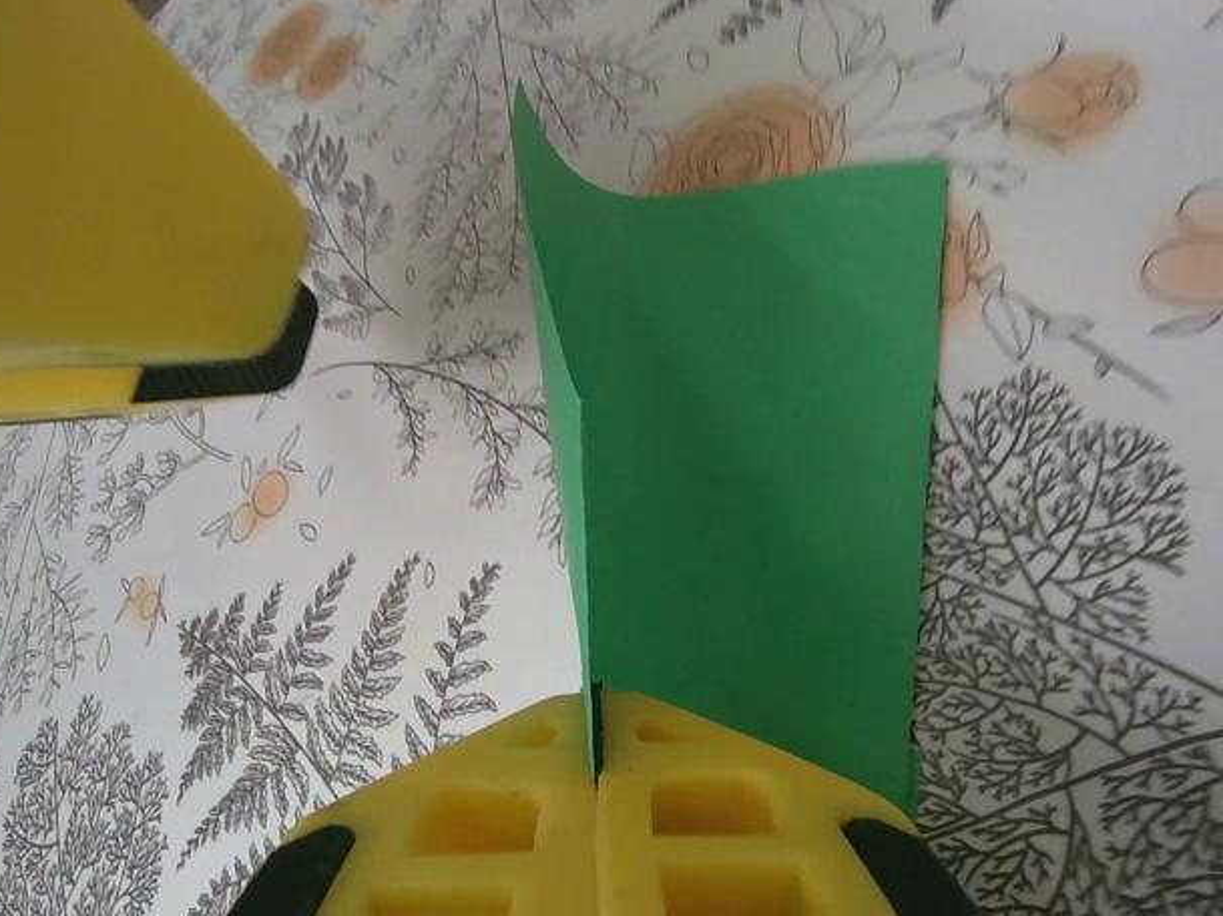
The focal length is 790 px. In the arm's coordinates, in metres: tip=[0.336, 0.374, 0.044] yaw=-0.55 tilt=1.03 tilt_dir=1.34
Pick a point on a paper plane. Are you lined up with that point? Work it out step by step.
Paper plane: pixel (762, 456)
Going straight down, the gripper lands at: (687, 758)
Offset right in the picture ≈ 0.018 m
Offset up in the picture ≈ 0.043 m
Picture right, in the arm's axes = (cos(yaw), sin(yaw)) = (cos(-0.55), sin(-0.55)) = (0.853, -0.523)
Picture up, in the arm's axes = (-sin(yaw), cos(yaw)) = (0.523, 0.853)
Move = offset right * picture right + offset up * picture up = 0.018 * (0.853, -0.523) + 0.043 * (0.523, 0.853) = (0.038, 0.027) m
Target = tip + move = (0.336, 0.374) + (0.038, 0.027) = (0.374, 0.401) m
Distance to move = sqrt(0.038^2 + 0.027^2) = 0.047 m
Lined up (within 0.02 m)? 0.047 >= 0.02, so no
